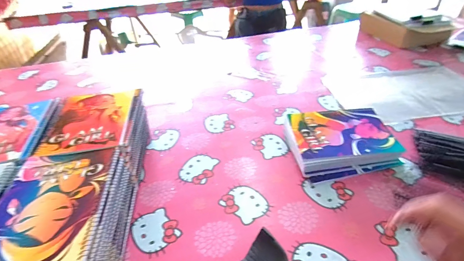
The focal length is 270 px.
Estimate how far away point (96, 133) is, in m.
0.510
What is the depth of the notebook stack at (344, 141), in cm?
57.3
